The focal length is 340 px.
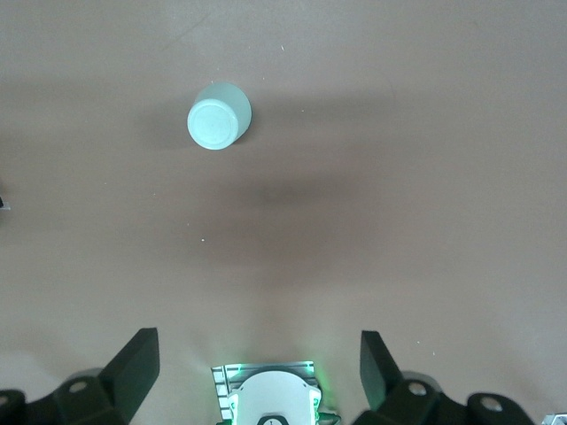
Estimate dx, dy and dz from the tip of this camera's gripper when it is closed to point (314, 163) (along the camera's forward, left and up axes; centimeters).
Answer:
(32.1, -5.2, 13.1)

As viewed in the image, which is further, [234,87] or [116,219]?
[116,219]

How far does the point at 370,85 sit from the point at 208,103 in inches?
8.30

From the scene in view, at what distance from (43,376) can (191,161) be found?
55.1 cm

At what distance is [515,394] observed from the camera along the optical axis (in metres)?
0.727

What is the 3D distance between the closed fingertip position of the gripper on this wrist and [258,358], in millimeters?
541

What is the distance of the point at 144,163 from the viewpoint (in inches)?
18.88

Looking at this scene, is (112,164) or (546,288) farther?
(546,288)

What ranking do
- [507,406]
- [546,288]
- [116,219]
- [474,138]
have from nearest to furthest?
[507,406]
[474,138]
[116,219]
[546,288]

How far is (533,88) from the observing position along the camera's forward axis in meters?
0.447

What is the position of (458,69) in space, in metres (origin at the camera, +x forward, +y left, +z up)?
(0.434, -0.221, 0.185)

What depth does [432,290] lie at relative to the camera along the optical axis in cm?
59.3

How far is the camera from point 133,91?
43.7cm

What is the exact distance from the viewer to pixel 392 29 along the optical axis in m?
0.412

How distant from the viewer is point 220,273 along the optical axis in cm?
56.5

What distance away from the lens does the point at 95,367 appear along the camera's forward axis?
2.156 ft

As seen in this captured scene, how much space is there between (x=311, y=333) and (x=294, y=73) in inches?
17.59

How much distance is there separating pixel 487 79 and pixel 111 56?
1.566 ft

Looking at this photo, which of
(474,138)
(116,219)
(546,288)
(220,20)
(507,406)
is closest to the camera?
(507,406)

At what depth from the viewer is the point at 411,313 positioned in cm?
61.5

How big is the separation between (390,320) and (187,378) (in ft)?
1.353

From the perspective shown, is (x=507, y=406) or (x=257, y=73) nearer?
(x=507, y=406)

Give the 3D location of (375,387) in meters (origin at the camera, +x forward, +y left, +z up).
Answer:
(0.124, -0.033, -0.063)

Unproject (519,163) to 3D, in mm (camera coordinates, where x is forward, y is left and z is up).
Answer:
(492, -339, 73)

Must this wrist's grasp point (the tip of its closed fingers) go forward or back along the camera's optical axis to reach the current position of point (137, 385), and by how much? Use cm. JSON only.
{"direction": "back", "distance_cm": 3.6}

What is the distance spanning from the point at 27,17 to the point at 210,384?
0.661 m

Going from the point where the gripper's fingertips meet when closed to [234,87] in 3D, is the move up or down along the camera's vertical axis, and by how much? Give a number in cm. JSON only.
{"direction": "up", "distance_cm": 22.0}
